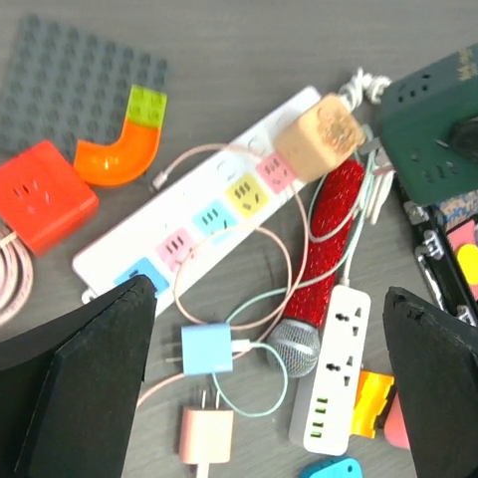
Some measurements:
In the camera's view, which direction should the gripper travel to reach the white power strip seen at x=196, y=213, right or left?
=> left
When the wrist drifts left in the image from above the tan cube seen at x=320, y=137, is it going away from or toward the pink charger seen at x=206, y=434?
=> toward
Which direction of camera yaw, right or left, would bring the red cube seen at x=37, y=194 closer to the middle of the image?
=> left
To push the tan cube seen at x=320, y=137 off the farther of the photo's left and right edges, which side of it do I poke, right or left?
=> right
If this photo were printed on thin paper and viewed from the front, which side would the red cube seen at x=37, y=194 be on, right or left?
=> left
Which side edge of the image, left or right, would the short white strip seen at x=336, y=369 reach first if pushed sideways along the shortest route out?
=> right
